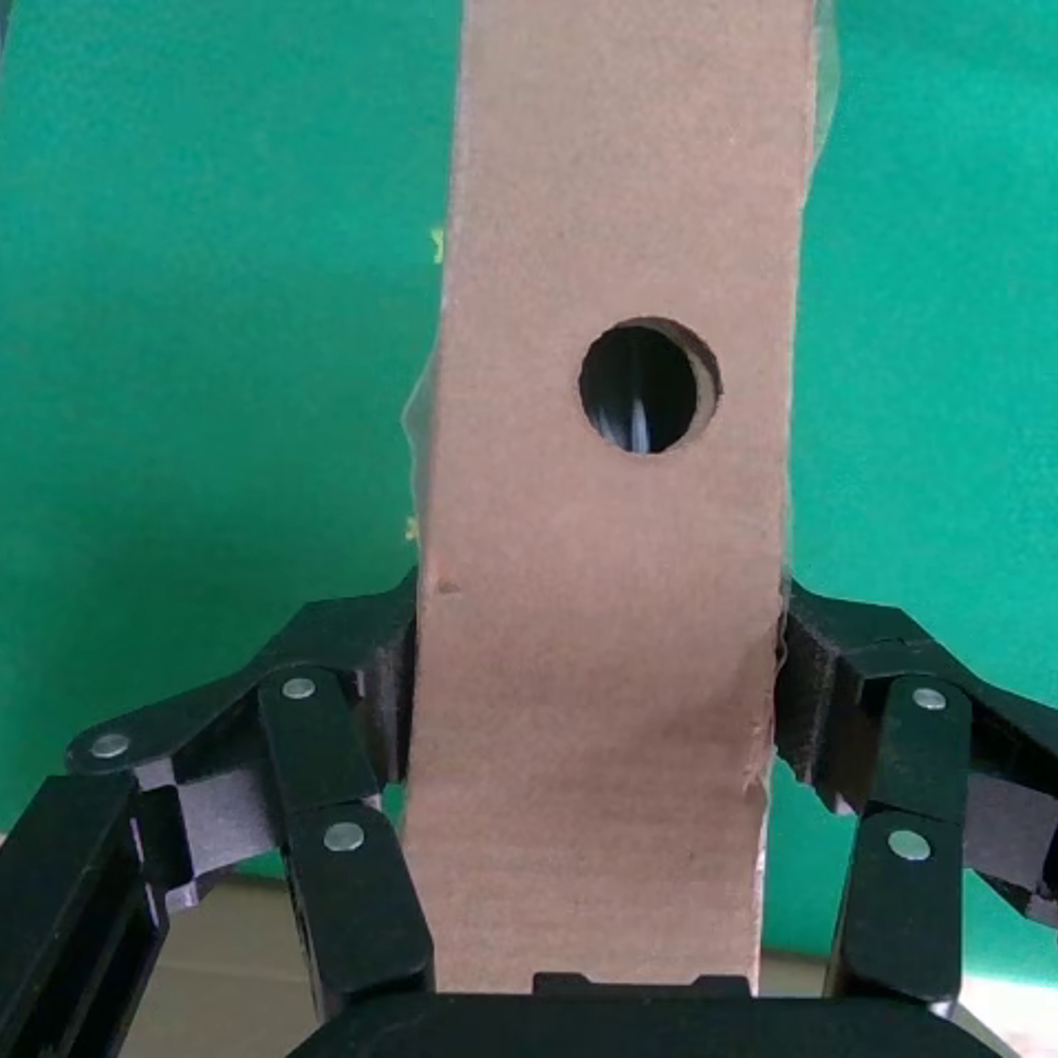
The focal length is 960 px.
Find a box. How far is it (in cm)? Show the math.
Pixel: (609, 265)
Edge pixels: (428, 482), (786, 505)
Size in the image = √((786 − 428)² + (505 − 482)²) = 359 px
Real size ≈ 5.0 cm
Distance = focal length × real size / size in the image = 960 × 5.0 / 359 = 13.4 cm
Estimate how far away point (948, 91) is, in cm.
42.0
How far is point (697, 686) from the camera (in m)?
0.133
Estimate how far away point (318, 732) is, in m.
0.105
